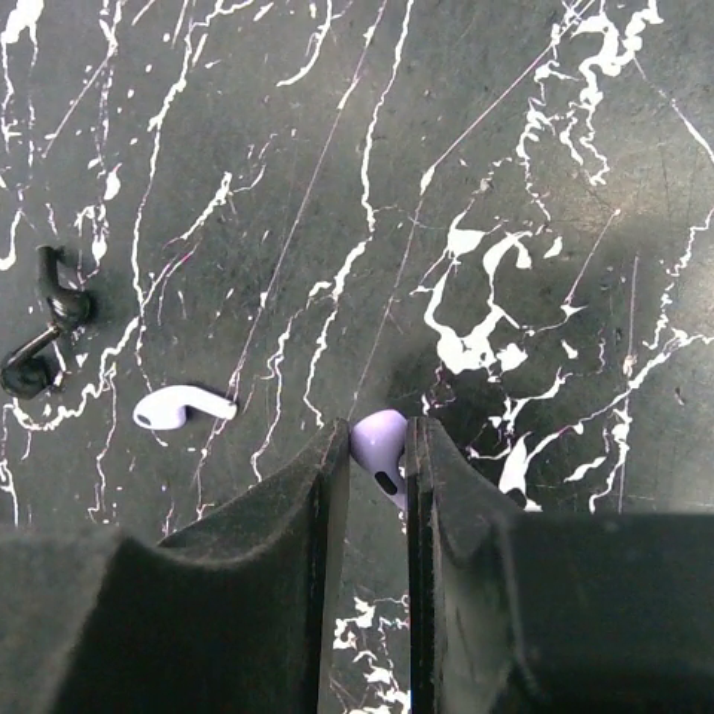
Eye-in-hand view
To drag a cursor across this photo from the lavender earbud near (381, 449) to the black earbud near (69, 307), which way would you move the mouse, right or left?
left
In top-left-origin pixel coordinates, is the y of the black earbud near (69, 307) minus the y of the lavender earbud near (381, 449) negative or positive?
negative
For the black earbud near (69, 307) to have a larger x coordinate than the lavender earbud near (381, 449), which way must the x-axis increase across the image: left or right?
left
